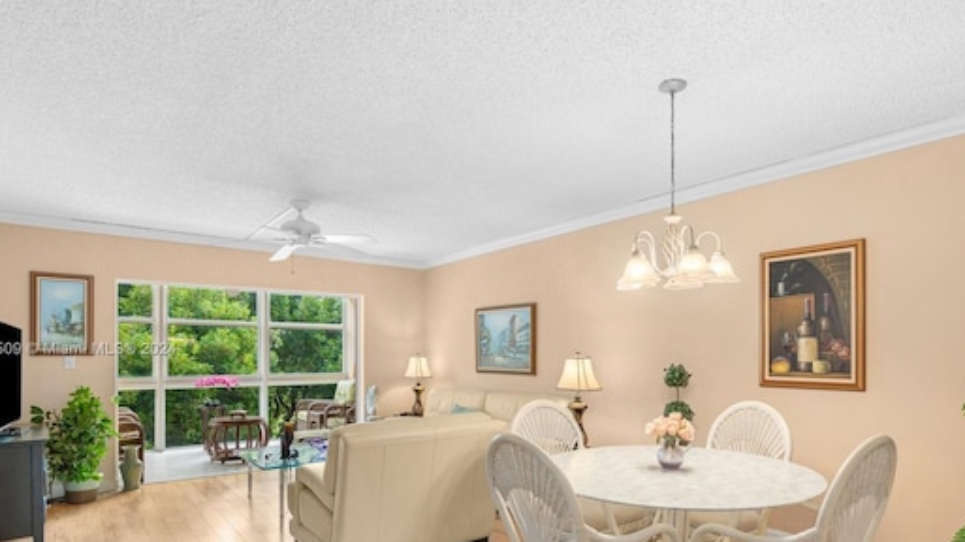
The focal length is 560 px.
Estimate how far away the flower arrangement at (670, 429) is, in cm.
260.2
